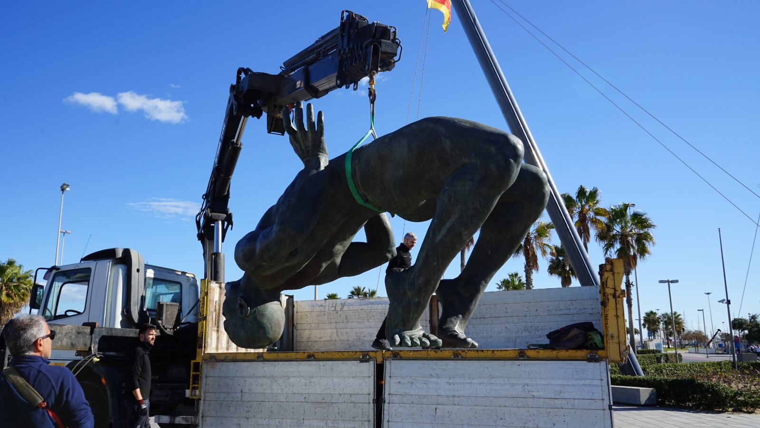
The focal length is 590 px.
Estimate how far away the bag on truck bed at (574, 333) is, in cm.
369.7
